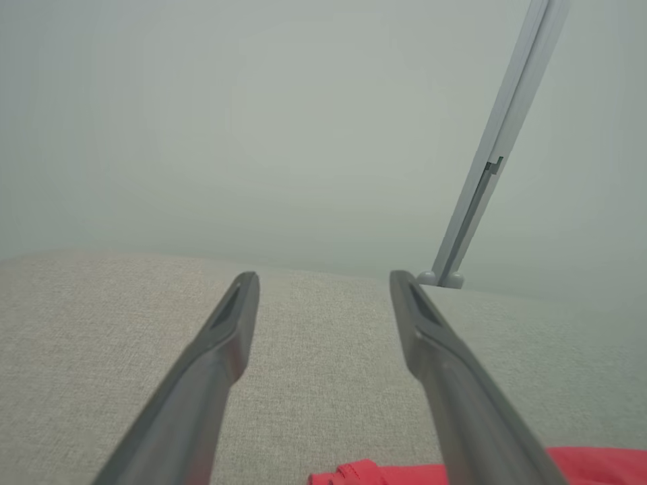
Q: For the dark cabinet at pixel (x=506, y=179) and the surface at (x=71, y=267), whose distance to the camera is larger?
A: Not in view
Q: Roughly how far is the surface at (x=619, y=440) from the surface at (x=488, y=38) in the actual scene? No need to be exact. Spell it out.
A: Five hundred eighty-three millimetres
Q: From the camera, how far is the garment at pixel (x=643, y=464)? No need to be exact. Spell it out.
A: One hundred eighty-nine millimetres
